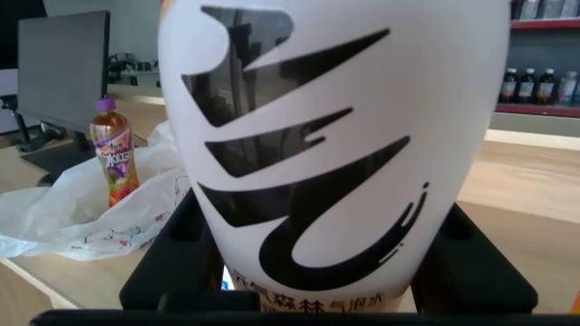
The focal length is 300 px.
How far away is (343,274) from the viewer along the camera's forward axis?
0.228 feet

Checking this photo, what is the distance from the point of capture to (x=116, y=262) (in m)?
0.43

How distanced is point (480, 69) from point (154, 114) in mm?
996

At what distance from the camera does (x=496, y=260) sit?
7.3cm

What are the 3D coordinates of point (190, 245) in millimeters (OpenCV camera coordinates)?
(-26, 22, 79)

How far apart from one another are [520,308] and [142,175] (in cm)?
64.3

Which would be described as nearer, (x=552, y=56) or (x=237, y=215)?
(x=237, y=215)

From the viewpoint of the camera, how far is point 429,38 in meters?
0.05

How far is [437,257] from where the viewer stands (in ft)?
0.25

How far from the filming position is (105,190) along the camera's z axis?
0.57 m

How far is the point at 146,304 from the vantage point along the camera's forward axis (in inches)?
2.49

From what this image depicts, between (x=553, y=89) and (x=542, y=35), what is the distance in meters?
0.30

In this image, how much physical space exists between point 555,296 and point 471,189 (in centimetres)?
22.9

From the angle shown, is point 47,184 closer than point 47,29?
Yes

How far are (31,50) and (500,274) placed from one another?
3.874 feet

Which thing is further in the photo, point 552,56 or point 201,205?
point 552,56

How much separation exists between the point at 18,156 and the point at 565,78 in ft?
8.25

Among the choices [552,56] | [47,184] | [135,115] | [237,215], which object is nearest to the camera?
[237,215]

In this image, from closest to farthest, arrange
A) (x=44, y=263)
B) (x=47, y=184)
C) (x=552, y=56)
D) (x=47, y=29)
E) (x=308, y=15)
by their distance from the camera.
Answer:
(x=308, y=15)
(x=44, y=263)
(x=47, y=184)
(x=47, y=29)
(x=552, y=56)

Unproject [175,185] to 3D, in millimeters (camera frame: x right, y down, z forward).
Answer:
(-205, 39, 534)

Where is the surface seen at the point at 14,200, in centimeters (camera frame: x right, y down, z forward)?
(-40.3, 5.5, 43.4)

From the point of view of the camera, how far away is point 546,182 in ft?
1.66

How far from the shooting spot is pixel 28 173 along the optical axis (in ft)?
2.44
